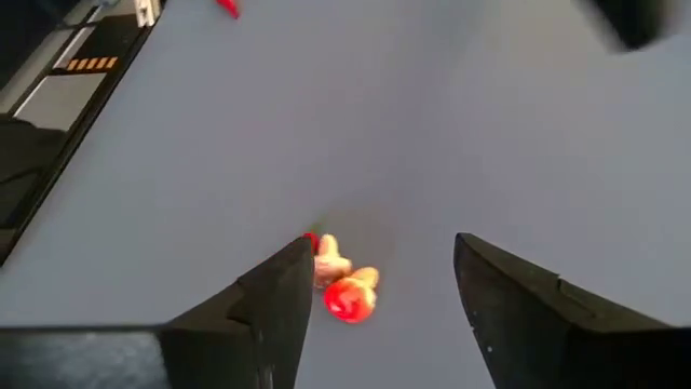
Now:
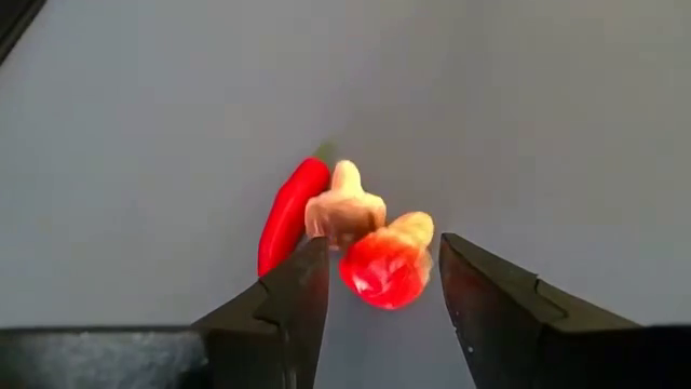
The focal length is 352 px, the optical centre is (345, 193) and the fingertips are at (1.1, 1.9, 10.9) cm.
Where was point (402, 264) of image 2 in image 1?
[358, 296]
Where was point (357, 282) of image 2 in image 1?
[332, 306]
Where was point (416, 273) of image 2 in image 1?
[366, 302]
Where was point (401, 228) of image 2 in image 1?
[357, 276]
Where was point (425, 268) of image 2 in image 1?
[371, 300]
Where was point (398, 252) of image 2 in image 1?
[356, 289]
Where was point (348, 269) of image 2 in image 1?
[326, 298]
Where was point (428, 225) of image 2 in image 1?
[374, 275]
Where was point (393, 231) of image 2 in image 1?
[353, 278]
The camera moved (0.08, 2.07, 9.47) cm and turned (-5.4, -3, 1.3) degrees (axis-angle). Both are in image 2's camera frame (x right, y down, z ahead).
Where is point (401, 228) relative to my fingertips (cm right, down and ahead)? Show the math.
Match in image 1: (357, 276)
Lens distortion: small
Corrected for the turn = (357, 276) rotated by (5.4, 3, -1.3) degrees = (377, 241)
Shift in x = 377 − 401 = -24 px
Pixels from centre = 377 − 345 = 32 px
Depth = (focal length × move right − pixels from centre × move ahead) ÷ shift = (352 × 0.08 − 32 × 9.47) ÷ (-24) = (28.16 − 303.04) ÷ (-24) = -274.88 ÷ (-24) = 11.5 cm
Right of the camera = (x − centre x) × depth ÷ focal length = (401 − 345) × 11.5 ÷ 352 = 1.8 cm
Down from the camera = (y − centre y) × depth ÷ focal length = (228 − 193) × 11.5 ÷ 352 = 1.1 cm
From the fingertips = (right, down, depth) − fingertips = (1.8, 1.1, 11.5) − (1.1, 1.9, 10.9) = (0.7, -0.8, 0.6) cm
If I closed now, would that point be between the fingertips? maybe
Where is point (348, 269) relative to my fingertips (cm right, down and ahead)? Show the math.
Match in image 1: (326, 298)
Lens distortion: small
Corrected for the turn = (326, 298) rotated by (5.4, 3, -1.3) degrees = (347, 263)
Shift in y = 263 − 269 = -6 px, too small to triangulate
Depth by eye ≈ 10.9 cm
Right of the camera = (x − centre x) × depth ÷ focal length = (348 − 345) × 10.9 ÷ 352 = 0.1 cm
Down from the camera = (y − centre y) × depth ÷ focal length = (269 − 193) × 10.9 ÷ 352 = 2.4 cm
From the fingertips = (right, down, depth) − fingertips = (0.1, 2.4, 10.9) − (1.1, 1.9, 10.9) = (-1.0, 0.5, 0.0) cm
If I closed now, would that point be between the fingertips? yes
